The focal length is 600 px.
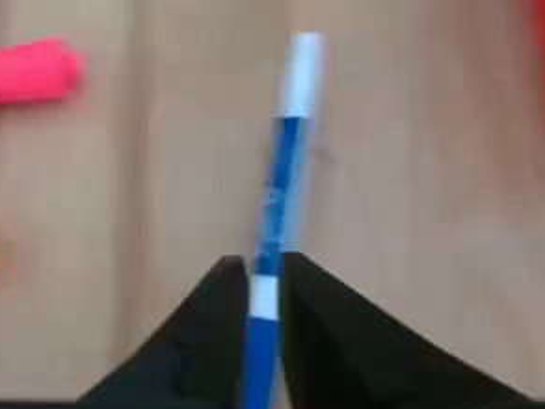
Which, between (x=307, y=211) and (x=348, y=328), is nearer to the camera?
(x=348, y=328)

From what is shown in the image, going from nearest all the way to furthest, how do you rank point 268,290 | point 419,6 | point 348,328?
point 348,328 → point 268,290 → point 419,6

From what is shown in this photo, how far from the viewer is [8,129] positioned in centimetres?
17.5

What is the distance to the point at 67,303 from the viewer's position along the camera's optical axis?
0.17 m

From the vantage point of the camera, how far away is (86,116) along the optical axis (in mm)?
179

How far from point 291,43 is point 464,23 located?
0.06m

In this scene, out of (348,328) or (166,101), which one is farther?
(166,101)

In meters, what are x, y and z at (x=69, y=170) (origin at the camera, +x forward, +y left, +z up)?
(0.176, 0.061, 0.010)

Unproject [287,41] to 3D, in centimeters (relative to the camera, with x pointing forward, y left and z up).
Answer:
(19.0, -0.4, 5.1)

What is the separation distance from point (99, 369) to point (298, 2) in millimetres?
127

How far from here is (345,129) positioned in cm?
18.7

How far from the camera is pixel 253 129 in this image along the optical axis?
0.604 feet

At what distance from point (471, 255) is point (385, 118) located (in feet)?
0.16

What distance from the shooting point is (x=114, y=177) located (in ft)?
0.58

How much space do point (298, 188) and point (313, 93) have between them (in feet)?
0.10

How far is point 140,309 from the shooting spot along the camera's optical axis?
17.1cm

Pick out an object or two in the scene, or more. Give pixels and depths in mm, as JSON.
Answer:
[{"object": "blue-and-white pen", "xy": [279, 162], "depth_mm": 183}]

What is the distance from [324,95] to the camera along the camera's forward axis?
189 mm
